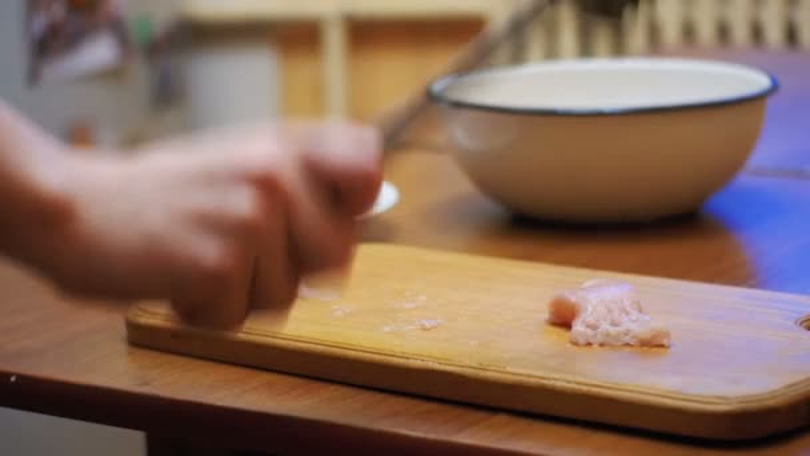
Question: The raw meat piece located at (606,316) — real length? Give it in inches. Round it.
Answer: 3 in

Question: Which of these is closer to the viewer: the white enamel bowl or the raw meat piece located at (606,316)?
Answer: the raw meat piece

